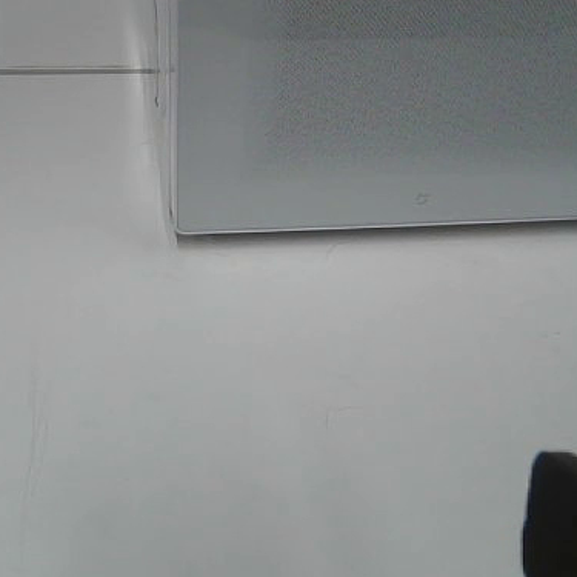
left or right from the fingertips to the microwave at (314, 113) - Right.
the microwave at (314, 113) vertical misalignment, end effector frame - Up: 33 millimetres.
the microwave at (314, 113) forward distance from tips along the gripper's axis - 385 millimetres.
